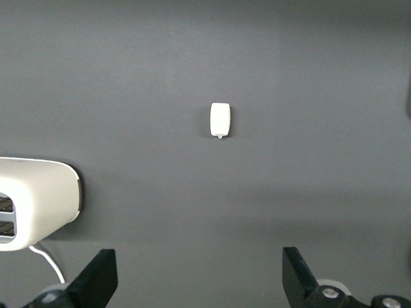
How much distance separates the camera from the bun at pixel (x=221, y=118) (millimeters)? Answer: It's about 545 millimeters away.
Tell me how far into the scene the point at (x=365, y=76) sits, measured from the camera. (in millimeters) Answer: It's roughly 541 millimeters from the lens.
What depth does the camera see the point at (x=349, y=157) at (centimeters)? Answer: 56.5 centimeters, roughly.
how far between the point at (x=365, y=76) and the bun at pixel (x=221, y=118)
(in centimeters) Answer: ~29.5 centimeters
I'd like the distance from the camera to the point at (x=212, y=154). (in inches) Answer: Somewhere near 23.3 inches.
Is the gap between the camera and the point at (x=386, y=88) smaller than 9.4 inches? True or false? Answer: false
